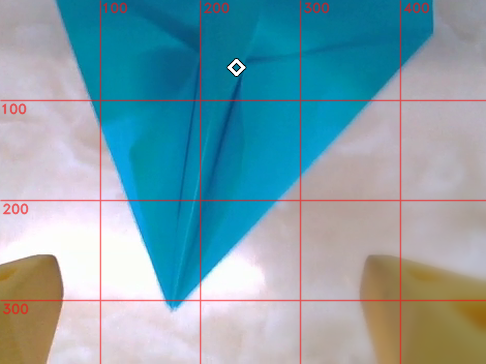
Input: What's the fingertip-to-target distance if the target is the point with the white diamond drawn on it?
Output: 6.6 cm
